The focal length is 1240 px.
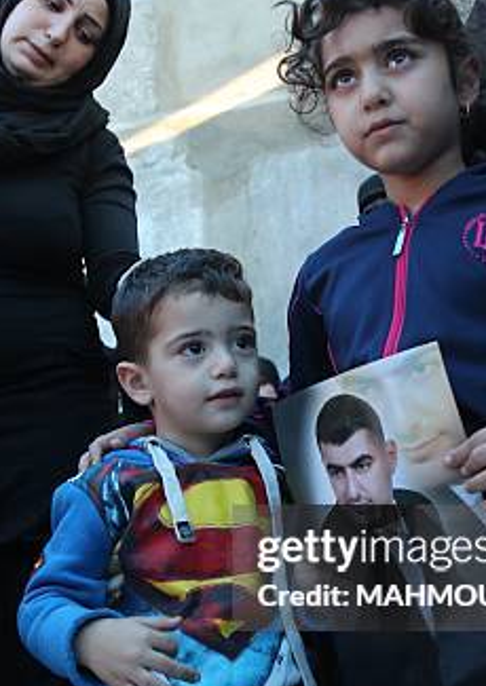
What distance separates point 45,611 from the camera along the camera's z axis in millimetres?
1571

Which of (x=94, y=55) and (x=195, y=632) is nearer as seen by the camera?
(x=195, y=632)

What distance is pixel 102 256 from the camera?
220cm

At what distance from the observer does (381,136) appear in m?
1.56

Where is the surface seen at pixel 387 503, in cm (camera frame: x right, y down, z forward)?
(17, 18, 142)

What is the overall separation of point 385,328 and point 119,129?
3.80 metres

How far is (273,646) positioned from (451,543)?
1.10 ft

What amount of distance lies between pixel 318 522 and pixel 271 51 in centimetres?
388

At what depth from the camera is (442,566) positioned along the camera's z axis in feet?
4.61

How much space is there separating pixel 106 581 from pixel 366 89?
2.37 ft

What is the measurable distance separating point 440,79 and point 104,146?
0.89m

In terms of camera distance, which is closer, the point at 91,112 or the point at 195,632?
the point at 195,632

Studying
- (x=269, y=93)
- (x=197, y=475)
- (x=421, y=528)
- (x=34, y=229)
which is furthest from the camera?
(x=269, y=93)

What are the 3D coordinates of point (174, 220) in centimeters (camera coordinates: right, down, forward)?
(-28, -49, 505)

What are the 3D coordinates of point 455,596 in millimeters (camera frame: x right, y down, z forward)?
(241, 288, 1400)

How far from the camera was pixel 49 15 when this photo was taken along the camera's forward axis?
7.09ft

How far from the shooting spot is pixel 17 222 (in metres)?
2.14

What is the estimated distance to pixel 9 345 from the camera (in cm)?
210

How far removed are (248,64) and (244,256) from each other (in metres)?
0.83

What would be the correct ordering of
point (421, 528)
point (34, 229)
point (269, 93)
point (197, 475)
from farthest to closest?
1. point (269, 93)
2. point (34, 229)
3. point (197, 475)
4. point (421, 528)

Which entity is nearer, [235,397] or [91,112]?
[235,397]

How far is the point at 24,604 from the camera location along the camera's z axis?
5.34ft

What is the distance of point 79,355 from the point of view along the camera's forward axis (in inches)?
85.8
